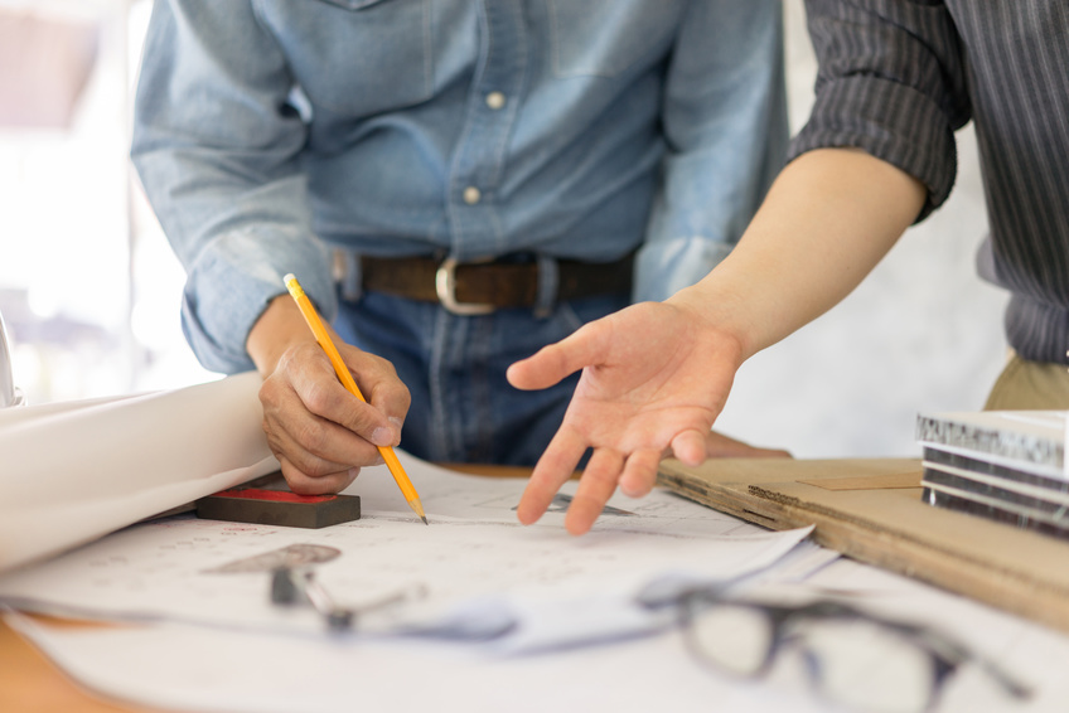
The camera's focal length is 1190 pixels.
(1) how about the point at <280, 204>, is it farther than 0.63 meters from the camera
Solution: yes
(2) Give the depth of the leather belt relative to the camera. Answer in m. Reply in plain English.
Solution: I'd estimate 1.038 meters.
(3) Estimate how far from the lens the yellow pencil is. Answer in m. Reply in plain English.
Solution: It's about 0.731 meters away.
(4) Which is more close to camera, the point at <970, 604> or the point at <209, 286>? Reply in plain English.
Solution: I'd say the point at <970, 604>.
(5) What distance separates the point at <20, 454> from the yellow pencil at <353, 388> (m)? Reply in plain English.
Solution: roughly 0.199 meters
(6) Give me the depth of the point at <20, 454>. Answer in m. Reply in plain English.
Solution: Roughly 0.601 meters from the viewpoint.
